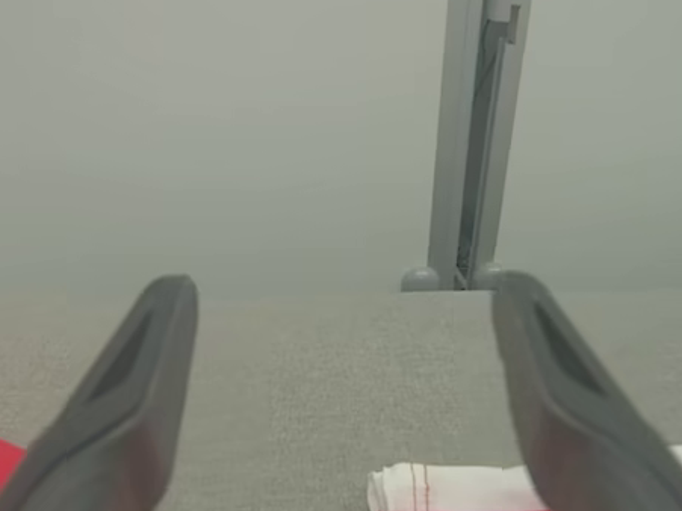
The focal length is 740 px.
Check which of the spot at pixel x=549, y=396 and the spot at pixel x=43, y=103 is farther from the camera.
The spot at pixel x=43, y=103.

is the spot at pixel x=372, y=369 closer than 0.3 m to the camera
No.

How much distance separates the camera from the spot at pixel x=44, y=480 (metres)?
Approx. 0.073 m.

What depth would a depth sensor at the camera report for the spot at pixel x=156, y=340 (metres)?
Approx. 0.091 m.

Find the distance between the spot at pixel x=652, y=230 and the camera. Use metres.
Approx. 0.770 m.

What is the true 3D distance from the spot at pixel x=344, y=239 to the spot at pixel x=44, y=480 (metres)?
Approx. 0.685 m.

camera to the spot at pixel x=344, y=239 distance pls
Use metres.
Approx. 0.756 m.

